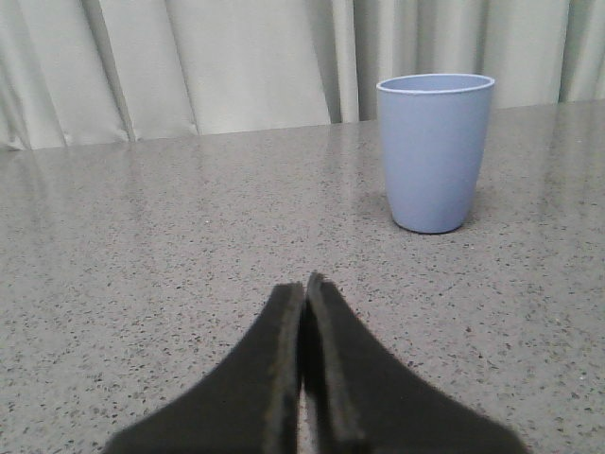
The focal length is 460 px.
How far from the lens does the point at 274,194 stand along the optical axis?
0.43 m

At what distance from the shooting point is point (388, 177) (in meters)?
0.34

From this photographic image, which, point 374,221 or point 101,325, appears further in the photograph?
point 374,221

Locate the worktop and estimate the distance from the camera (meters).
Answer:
(143,247), 0.351 meters

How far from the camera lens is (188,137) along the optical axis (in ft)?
2.16

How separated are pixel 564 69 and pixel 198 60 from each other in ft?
1.79

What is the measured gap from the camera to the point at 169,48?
614 mm

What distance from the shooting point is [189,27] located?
0.62 m

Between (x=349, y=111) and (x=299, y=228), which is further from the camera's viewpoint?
(x=349, y=111)

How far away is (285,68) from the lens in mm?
639

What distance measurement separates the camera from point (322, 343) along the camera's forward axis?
8.8cm

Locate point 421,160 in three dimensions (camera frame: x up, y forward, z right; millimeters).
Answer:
(30, 309, 78)

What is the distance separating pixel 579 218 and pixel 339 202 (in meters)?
0.18

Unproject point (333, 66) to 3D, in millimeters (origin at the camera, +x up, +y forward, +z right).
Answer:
(199, 665, 43)

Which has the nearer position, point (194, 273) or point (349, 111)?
point (194, 273)

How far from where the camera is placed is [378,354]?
83mm

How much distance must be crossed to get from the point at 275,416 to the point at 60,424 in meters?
0.18

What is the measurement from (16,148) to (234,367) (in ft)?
2.30
